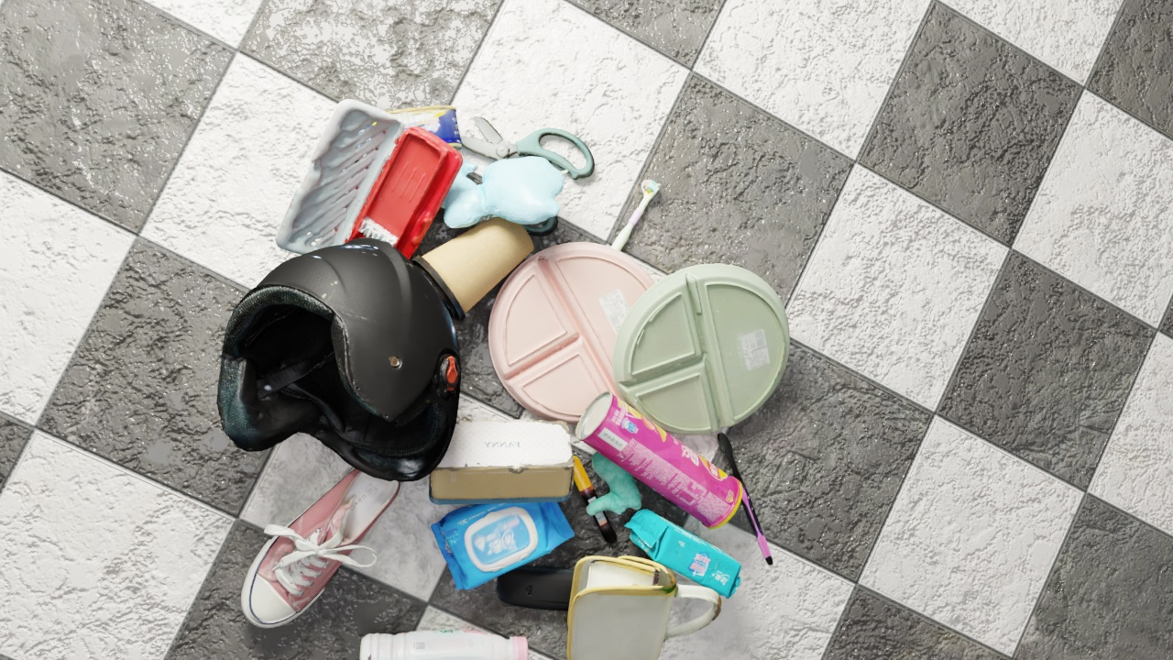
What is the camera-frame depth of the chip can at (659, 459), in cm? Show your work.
Opposite edges: (586, 410), (735, 512)
Physical span across the view ≈ 22.1 cm
Span in the image = √((735 - 586)² + (512 - 410)²) = 181 px
Focal length ≈ 840 px
Distance from the camera = focal length · physical span / span in the image = 840 · 22.1 / 181 = 102.6 cm
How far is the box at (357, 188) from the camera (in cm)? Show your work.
Opposite edges: (369, 104), (299, 254)
Physical span across the view ≈ 18.9 cm
Span in the image = √((369 - 299)² + (254 - 104)²) = 166 px
Distance from the camera = focal length · physical span / span in the image = 840 · 18.9 / 166 = 95.6 cm
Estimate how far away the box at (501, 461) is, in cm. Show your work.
Opposite edges: (430, 474), (573, 471)
Physical span across the view ≈ 17.0 cm
Span in the image = √((573 - 430)² + (474 - 471)²) = 143 px
Distance from the camera = focal length · physical span / span in the image = 840 · 17.0 / 143 = 99.9 cm
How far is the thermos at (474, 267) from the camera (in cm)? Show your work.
Opposite edges: (441, 288), (523, 227)
Physical span across the view ≈ 12.2 cm
Span in the image = √((523 - 441)² + (288 - 227)²) = 102 px
Distance from the camera = focal length · physical span / span in the image = 840 · 12.2 / 102 = 100.5 cm
